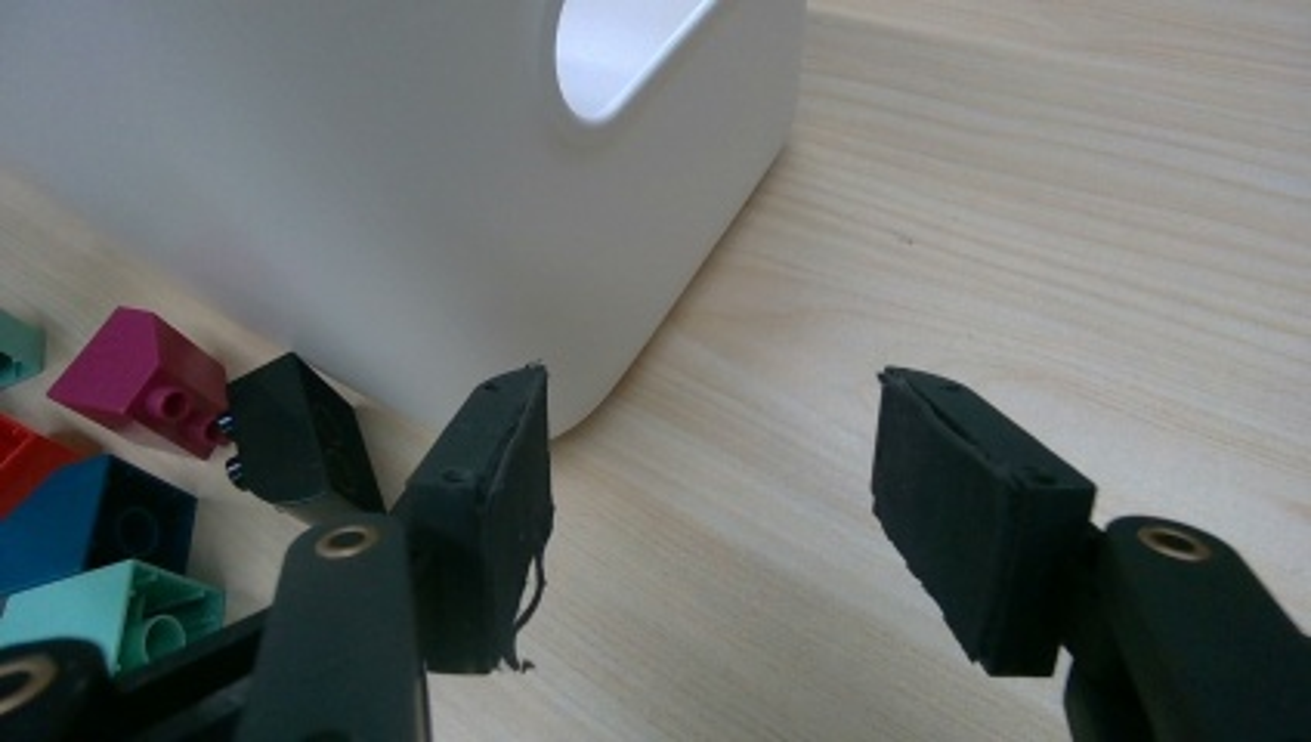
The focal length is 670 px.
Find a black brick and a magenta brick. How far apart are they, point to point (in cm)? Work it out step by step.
Black brick: at (292, 434), depth ≈ 16.4 cm
Magenta brick: at (137, 378), depth ≈ 18.1 cm
Gap in the image plane ≈ 5.4 cm
Depth gap = 18.1 - 16.4 = 1.7 cm
Distance = √(gap in the image plane² + depth gap²) = √(5.4² + 1.7²) = 5.7 cm
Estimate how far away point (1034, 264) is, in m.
0.20
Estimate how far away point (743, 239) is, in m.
0.22
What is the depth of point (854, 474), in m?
0.17
